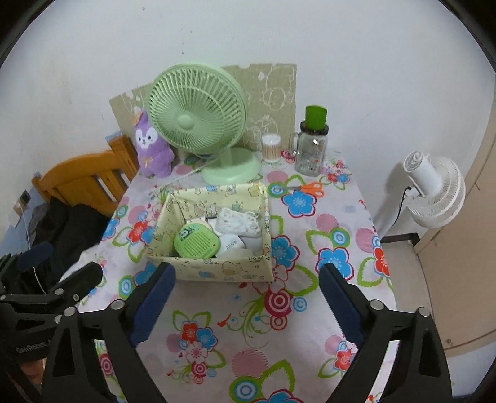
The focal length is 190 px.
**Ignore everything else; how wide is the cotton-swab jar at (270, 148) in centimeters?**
5.4cm

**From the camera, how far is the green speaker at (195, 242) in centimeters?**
33.9cm

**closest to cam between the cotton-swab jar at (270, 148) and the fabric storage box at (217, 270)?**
The fabric storage box

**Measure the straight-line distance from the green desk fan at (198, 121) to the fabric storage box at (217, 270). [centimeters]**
26.1cm

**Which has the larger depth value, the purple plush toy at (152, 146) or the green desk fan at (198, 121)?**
The purple plush toy

